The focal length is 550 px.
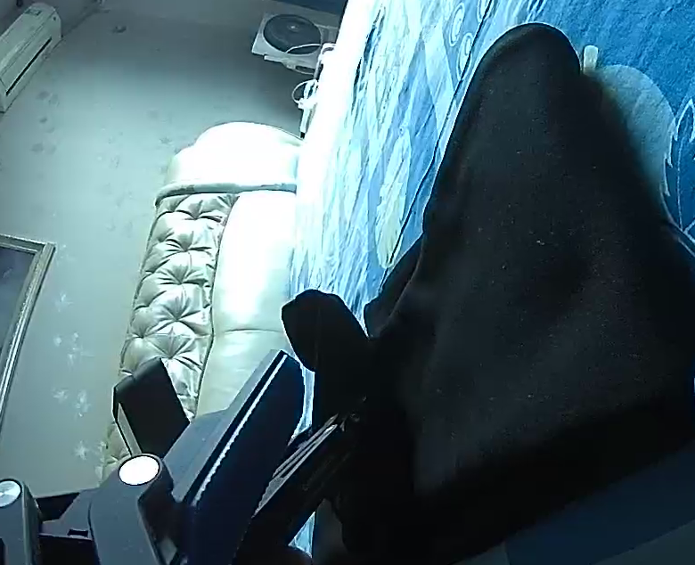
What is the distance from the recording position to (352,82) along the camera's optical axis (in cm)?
99.7

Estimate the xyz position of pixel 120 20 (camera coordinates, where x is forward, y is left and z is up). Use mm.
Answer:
(3035, 1595, 1581)

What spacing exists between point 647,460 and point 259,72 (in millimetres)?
2973

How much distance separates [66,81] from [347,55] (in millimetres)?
2229

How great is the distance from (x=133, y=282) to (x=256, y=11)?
1.90 m

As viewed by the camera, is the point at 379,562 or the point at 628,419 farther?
the point at 379,562

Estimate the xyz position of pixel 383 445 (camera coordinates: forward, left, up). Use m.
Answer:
(0.289, -0.016, -0.089)

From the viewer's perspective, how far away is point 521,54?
172 mm

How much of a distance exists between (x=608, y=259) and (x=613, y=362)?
2.7cm

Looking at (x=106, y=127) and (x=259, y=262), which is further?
(x=106, y=127)

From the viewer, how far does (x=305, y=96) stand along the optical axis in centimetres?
220.7

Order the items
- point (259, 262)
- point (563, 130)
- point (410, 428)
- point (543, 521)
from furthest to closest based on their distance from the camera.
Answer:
point (259, 262) → point (410, 428) → point (543, 521) → point (563, 130)

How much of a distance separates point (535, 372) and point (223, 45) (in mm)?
3223

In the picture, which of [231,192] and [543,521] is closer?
[543,521]

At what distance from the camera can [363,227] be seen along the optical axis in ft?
2.09

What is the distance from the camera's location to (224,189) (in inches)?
77.01

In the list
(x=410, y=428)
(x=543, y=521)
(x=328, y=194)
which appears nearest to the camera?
(x=543, y=521)

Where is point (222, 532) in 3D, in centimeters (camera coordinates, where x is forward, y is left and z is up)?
(8.6, 2.4, -4.3)

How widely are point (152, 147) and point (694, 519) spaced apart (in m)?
2.62

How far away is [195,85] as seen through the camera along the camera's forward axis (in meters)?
2.71

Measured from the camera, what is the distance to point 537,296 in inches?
6.24

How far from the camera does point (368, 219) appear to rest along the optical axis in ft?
2.02

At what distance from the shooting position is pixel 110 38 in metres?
2.89
